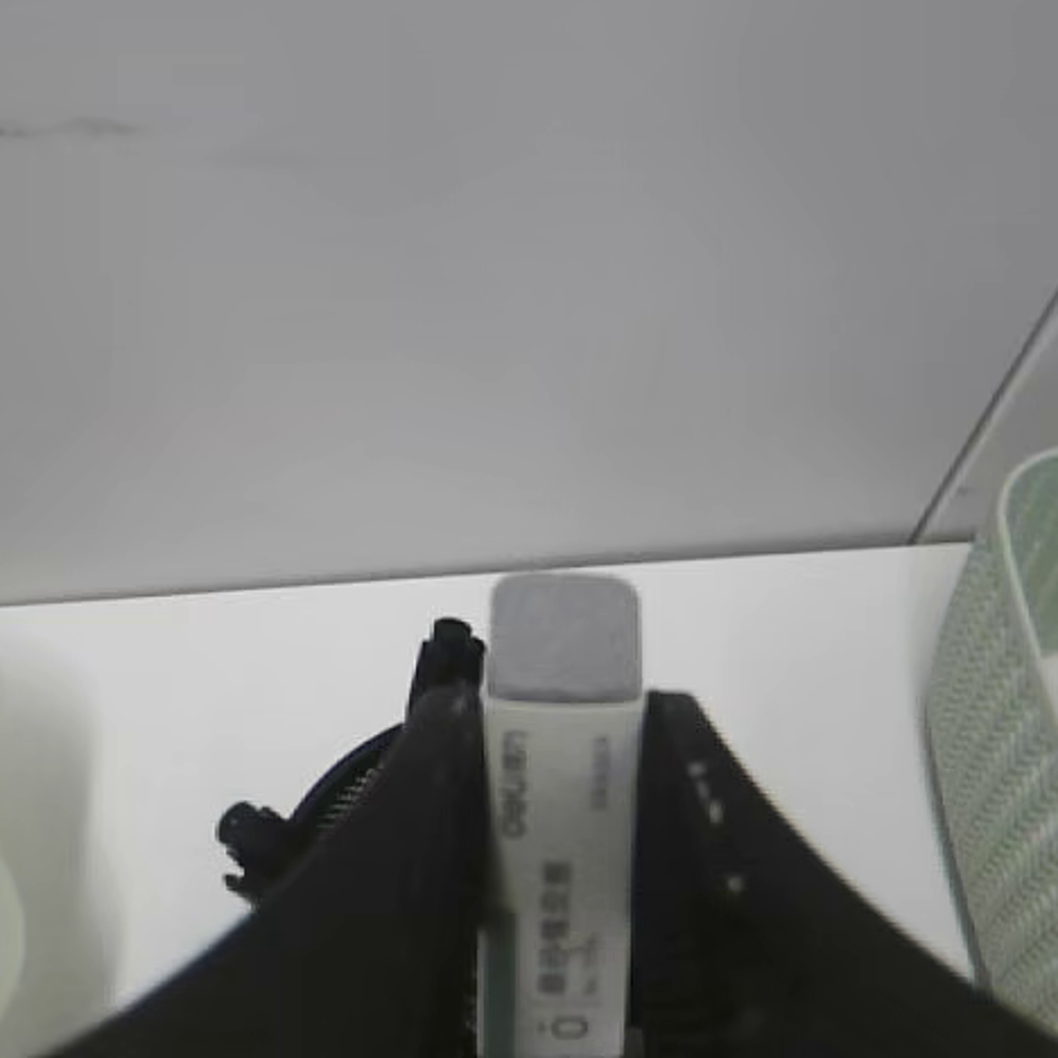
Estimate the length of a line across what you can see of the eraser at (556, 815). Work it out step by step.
Physical size: about 1.3 cm
Edges: (490, 815), (633, 816)
Size in the image = sqrt((633 - 490)^2 + (816 - 815)^2) = 143 px
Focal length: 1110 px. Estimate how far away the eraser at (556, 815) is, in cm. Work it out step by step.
Distance from the camera = focal length * physical size / size in the image = 1110 * 1.3 / 143 = 10.1 cm
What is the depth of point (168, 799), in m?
0.300
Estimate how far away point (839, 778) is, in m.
0.319
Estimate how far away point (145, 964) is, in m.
0.272
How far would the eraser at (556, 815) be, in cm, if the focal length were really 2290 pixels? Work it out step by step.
Distance from the camera = focal length * physical size / size in the image = 2290 * 1.3 / 143 = 20.8 cm
